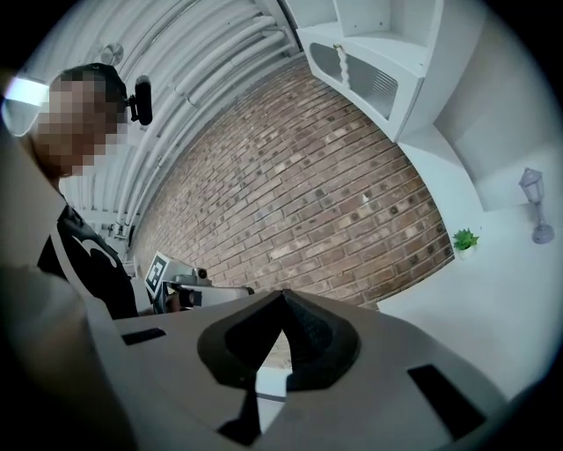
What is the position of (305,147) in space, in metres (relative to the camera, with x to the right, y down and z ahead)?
(0.124, -0.414, 0.656)

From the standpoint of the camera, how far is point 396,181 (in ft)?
1.576

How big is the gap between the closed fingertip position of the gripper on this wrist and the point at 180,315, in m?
0.072

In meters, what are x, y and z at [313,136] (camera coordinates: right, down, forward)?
(0.168, -0.476, 0.642)

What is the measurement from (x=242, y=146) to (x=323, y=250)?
0.841m

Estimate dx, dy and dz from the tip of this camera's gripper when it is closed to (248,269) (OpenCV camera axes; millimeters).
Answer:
(-193, 214, 637)

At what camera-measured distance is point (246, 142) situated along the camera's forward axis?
2.682 ft

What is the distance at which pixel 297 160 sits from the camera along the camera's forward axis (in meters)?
0.668

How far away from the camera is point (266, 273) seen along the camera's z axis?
2.284ft

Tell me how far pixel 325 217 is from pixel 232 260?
23.72 inches

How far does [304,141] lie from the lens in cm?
65.9

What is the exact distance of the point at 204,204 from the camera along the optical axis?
3.057 ft

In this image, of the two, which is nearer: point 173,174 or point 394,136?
point 394,136

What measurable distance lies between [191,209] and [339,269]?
46.26 inches

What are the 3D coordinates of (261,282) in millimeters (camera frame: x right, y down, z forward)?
(-117, 324, 707)

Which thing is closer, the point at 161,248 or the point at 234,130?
the point at 234,130

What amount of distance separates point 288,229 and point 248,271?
348mm

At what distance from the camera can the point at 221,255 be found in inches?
32.76

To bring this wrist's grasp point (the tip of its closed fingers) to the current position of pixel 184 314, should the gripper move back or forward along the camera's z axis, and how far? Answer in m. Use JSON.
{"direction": "back", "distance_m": 0.053}

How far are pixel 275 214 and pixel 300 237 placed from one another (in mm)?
178

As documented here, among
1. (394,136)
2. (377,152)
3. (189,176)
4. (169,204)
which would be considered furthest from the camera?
(169,204)

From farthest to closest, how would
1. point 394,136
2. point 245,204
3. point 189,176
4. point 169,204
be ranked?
point 169,204 > point 189,176 > point 245,204 > point 394,136

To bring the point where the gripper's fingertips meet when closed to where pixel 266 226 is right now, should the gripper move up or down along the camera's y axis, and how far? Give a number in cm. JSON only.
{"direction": "up", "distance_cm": 4.0}

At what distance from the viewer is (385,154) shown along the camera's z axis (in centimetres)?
50.0

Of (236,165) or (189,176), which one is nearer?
(236,165)

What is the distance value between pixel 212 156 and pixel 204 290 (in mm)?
1129

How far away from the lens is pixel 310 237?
62.2 centimetres
